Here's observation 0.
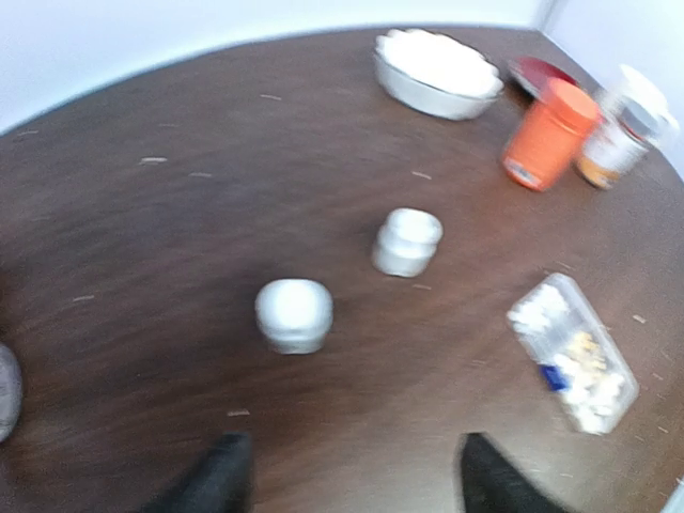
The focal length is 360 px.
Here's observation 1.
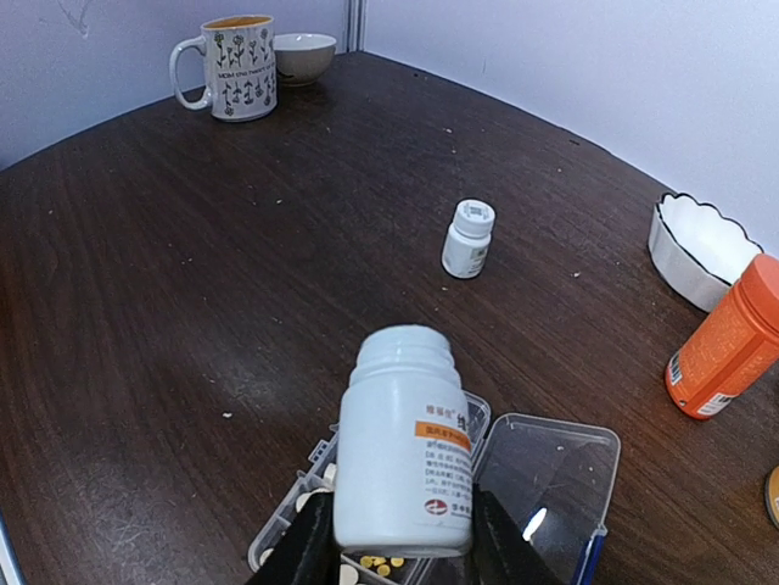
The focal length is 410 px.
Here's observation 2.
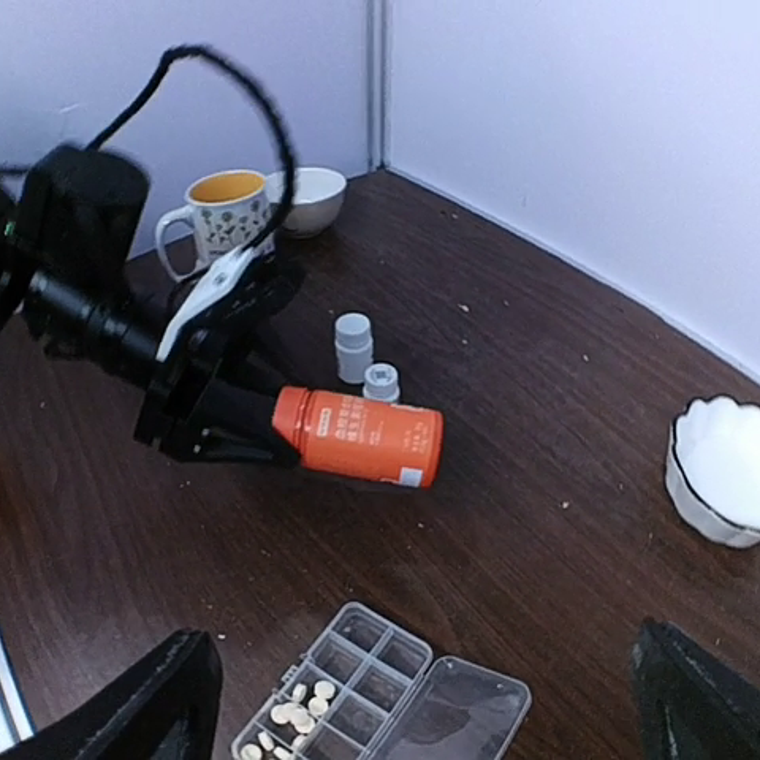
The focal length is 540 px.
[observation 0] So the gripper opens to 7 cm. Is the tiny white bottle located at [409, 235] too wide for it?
No.
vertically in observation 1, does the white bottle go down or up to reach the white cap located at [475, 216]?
up
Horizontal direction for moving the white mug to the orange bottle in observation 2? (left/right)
right
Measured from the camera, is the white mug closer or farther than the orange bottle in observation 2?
farther
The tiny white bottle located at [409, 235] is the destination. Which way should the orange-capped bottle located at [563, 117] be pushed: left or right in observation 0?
left
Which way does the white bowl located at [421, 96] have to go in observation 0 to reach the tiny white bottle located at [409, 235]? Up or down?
down
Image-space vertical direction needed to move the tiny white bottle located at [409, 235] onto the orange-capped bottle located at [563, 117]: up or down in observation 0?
up
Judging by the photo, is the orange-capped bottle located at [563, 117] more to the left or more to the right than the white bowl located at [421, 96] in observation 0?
right
